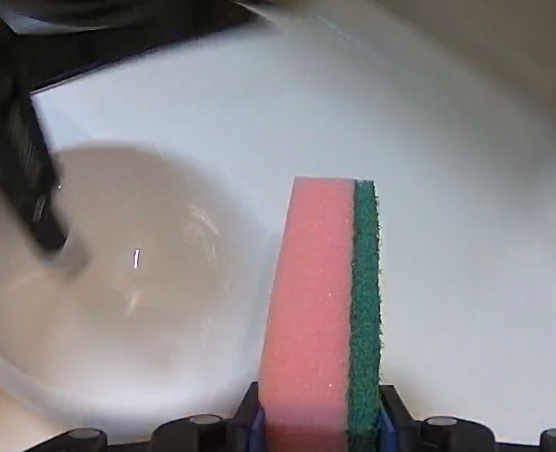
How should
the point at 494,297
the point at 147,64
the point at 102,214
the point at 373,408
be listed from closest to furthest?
the point at 373,408 < the point at 102,214 < the point at 494,297 < the point at 147,64

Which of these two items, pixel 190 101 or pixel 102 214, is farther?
pixel 190 101

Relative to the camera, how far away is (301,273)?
13.7 cm

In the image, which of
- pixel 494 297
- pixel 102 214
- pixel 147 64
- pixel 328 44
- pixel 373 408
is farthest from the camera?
pixel 328 44

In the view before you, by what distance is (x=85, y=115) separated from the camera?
0.393 m

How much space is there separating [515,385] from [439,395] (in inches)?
2.46

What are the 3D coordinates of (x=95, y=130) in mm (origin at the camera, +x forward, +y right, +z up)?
(386, -133, 70)

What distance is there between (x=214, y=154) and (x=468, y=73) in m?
0.341

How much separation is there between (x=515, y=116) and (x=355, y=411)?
547 mm

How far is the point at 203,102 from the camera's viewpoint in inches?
17.47

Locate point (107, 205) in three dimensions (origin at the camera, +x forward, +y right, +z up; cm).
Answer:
(27.8, -8.8, 1.1)

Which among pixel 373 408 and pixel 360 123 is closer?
pixel 373 408

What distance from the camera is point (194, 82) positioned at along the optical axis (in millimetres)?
460

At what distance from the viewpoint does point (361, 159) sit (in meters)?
0.449

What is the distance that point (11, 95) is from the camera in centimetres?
16.9

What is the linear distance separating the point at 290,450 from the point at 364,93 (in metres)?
0.455

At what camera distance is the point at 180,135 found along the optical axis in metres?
0.407

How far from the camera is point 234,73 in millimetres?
485

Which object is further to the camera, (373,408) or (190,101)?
(190,101)

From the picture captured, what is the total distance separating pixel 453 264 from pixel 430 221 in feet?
0.143

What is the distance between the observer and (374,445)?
113 mm

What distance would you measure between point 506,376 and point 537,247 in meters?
0.152

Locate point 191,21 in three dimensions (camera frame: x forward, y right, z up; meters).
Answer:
(0.530, -0.089, 0.207)
